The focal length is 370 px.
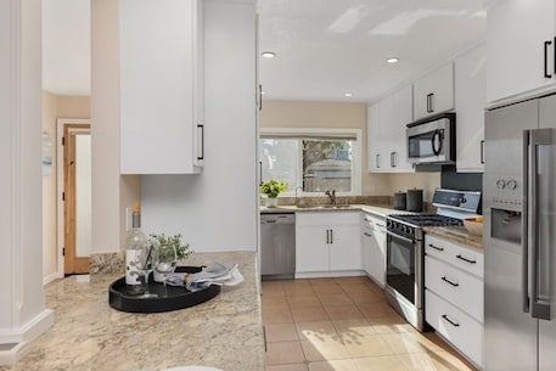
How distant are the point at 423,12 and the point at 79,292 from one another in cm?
241

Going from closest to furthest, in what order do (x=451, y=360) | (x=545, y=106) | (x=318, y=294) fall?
(x=545, y=106) → (x=451, y=360) → (x=318, y=294)

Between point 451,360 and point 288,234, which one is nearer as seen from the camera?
point 451,360

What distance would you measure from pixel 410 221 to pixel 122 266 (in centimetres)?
238

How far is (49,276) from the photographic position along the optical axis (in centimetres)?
490

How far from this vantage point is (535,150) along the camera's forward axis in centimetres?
164

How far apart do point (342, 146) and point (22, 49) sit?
4.57 meters

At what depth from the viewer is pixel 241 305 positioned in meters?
1.33

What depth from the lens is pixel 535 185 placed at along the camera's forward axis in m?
1.64

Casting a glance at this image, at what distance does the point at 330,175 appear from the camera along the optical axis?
5.28 meters

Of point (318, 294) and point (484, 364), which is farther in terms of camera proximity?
point (318, 294)

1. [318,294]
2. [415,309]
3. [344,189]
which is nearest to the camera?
[415,309]

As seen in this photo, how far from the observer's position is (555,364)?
1.61 m

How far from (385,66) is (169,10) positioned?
2.31 meters

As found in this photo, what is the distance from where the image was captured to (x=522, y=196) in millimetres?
1715

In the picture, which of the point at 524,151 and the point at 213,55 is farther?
the point at 213,55

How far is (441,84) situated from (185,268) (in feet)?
8.95

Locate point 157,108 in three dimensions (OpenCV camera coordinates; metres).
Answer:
(-0.56, -0.36, 1.75)

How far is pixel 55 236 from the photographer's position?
4964mm

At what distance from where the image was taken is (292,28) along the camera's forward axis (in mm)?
2571

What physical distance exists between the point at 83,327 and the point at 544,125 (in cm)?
201

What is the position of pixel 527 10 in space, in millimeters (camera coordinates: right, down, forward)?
(1280, -899, 1779)

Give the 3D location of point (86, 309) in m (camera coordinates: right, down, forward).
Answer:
(-0.65, 0.42, 1.32)
